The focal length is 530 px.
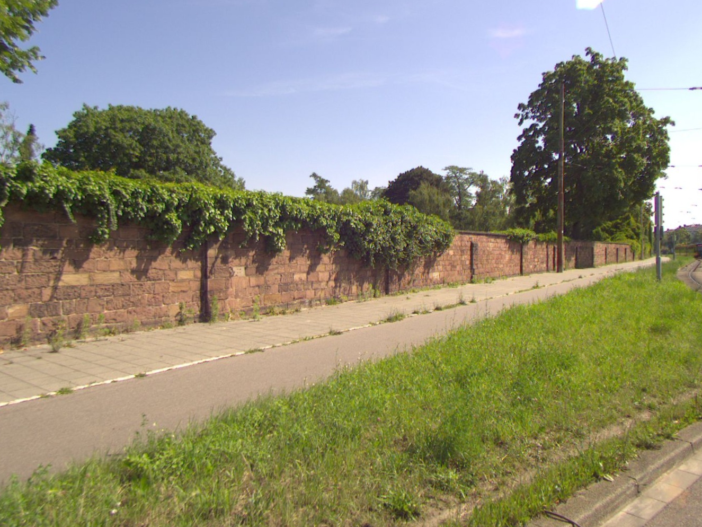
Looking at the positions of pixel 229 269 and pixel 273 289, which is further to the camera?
pixel 273 289

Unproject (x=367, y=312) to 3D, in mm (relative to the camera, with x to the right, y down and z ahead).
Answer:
(350, 985, 11249)

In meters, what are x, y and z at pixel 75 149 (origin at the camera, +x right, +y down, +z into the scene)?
(-28.95, -11.48, 53.75)

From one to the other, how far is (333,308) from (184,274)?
3.90 meters

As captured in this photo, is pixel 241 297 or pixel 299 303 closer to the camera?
pixel 241 297

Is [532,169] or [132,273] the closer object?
[132,273]

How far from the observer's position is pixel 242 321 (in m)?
9.87

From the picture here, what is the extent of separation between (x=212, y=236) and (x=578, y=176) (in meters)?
33.0

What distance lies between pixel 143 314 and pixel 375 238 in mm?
6909

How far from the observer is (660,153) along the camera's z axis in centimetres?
3894

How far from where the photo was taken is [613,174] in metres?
37.1

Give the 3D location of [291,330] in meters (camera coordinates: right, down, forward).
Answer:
(-0.99, 1.06, 8.66)

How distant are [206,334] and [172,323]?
1219 mm

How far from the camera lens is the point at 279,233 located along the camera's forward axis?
466 inches

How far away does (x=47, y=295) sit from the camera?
7.56 metres

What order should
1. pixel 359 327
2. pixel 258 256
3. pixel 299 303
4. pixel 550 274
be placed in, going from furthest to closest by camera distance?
pixel 550 274, pixel 299 303, pixel 258 256, pixel 359 327

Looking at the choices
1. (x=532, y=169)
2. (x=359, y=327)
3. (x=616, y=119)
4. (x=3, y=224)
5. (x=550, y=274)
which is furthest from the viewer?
(x=532, y=169)

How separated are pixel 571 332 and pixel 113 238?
24.3ft

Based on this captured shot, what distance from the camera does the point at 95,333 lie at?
811cm

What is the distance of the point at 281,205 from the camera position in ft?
37.3

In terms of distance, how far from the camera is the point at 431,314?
459 inches

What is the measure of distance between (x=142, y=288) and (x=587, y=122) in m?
37.3

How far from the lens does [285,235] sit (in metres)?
12.0
